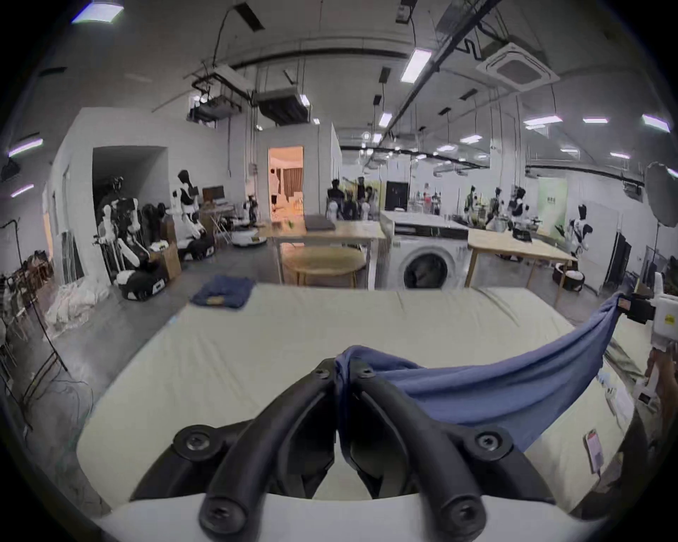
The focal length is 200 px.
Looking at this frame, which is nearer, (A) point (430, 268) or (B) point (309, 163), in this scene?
(A) point (430, 268)

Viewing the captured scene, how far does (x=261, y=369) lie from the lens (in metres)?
0.499

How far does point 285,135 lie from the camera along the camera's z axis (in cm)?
498.9

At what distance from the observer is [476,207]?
17.314 feet

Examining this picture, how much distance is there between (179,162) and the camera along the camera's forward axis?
123.95 inches

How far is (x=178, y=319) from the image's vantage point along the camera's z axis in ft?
2.109

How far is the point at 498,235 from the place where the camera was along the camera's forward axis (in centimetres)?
168.2

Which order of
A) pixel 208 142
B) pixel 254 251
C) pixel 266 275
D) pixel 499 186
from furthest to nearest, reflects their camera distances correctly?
pixel 499 186, pixel 208 142, pixel 254 251, pixel 266 275

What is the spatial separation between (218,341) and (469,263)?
1671 millimetres

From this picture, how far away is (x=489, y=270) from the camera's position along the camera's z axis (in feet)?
9.386

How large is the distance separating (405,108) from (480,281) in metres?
5.272

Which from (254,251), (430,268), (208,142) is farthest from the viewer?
(208,142)

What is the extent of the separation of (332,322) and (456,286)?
1.163 metres

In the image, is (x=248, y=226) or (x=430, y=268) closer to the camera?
(x=430, y=268)

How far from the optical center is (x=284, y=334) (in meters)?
0.653

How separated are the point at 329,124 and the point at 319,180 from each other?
5.867ft

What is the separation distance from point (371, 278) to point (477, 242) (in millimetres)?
968

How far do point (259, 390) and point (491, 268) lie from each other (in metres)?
3.866

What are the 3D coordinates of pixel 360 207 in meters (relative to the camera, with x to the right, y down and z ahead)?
(0.288, -0.859, 2.598)

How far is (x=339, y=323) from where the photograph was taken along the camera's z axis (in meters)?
0.726

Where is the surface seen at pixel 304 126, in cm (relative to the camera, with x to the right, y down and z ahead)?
(-101.2, -430.8, 489.1)

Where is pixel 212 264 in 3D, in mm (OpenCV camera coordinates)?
(-1980, -107, 2738)
